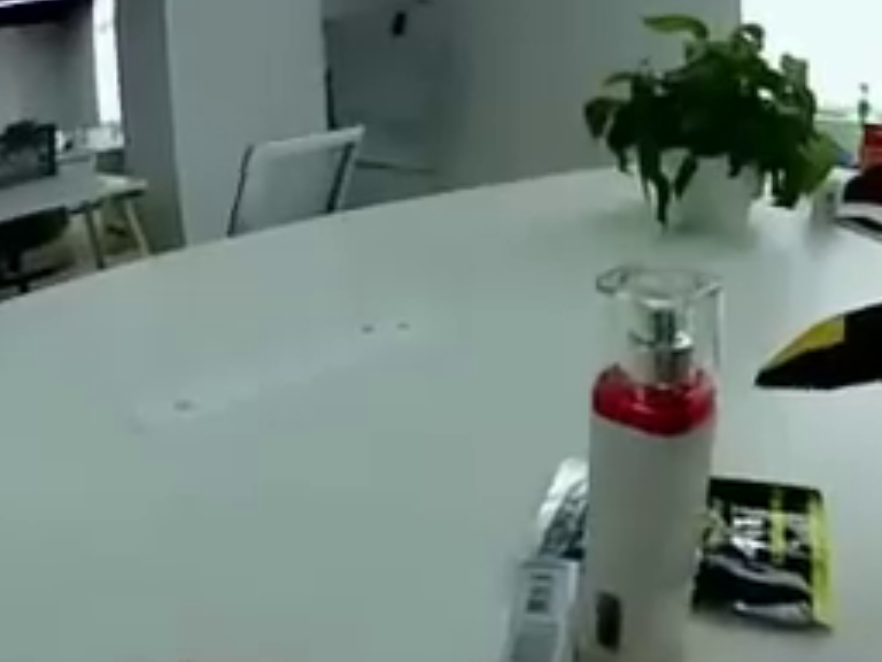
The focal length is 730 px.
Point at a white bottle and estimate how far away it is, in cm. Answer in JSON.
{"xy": [652, 443], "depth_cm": 24.0}
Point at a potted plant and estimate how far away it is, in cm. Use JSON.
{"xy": [711, 132], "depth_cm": 93.6}
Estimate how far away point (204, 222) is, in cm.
265.4
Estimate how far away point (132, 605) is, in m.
0.325
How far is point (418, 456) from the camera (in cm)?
46.4
